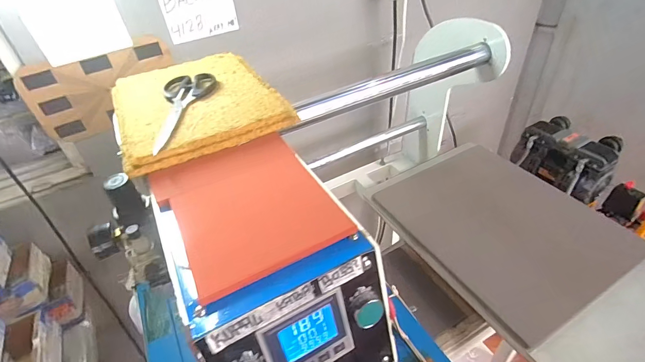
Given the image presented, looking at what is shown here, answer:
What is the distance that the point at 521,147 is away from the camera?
132.0cm

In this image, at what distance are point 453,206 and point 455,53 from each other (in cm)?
39.7

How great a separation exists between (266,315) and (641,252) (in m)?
0.823

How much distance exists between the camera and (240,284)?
27.3cm

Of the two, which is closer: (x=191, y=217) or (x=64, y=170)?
(x=191, y=217)

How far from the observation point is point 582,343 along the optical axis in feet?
1.953

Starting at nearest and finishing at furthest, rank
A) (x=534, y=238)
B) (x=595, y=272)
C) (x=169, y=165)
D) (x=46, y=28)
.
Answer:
(x=169, y=165) → (x=46, y=28) → (x=595, y=272) → (x=534, y=238)

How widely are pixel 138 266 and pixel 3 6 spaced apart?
596 millimetres

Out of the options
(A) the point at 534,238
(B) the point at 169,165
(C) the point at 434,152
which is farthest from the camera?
(C) the point at 434,152

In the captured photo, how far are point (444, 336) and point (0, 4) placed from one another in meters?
1.048

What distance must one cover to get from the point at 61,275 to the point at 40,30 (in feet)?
1.890

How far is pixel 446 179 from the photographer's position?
3.017ft

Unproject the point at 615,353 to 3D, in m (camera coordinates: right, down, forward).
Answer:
(0.500, 0.295, 0.585)

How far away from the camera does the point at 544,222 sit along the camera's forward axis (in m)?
0.819

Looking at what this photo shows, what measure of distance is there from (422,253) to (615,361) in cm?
36.2

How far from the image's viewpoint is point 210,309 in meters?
0.256

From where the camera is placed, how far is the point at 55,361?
2.155 feet

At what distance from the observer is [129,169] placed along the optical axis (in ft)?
1.204

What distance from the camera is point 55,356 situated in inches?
26.11

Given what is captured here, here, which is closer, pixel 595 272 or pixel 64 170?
pixel 595 272

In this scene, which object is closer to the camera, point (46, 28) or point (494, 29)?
point (46, 28)

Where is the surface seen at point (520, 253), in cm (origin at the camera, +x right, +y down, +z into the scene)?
(47.0, 17.2, 81.4)

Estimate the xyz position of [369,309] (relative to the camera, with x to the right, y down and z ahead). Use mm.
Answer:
(40, 111, 295)
